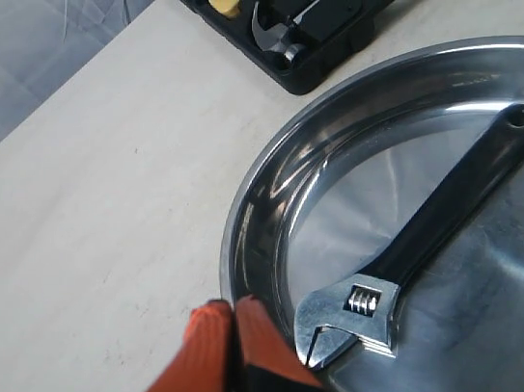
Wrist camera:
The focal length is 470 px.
On the wrist cam picture, the black tool case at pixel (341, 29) is away from where the fingers aim, vertically, by 7.3 cm up.
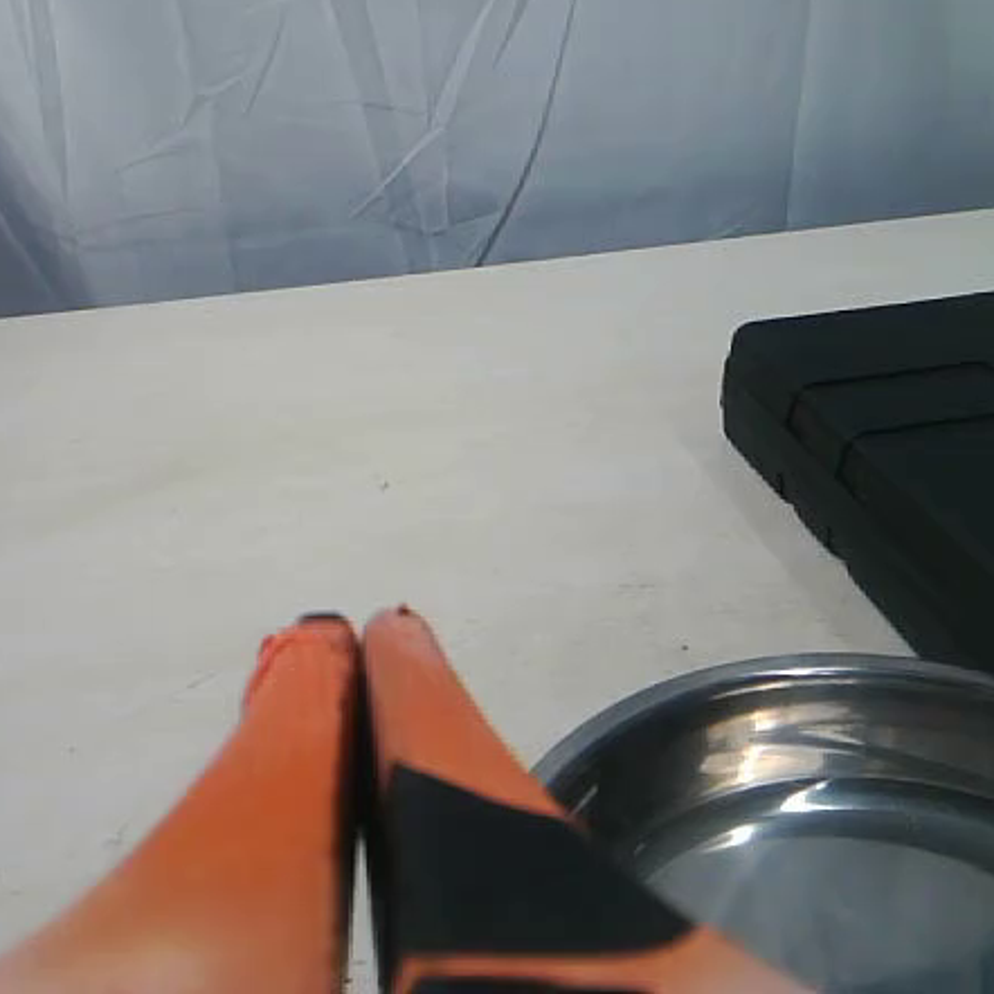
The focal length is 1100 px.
On the wrist cam picture, the steel bowl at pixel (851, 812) is away from where the fingers aim, vertically, by 15.1 cm down.
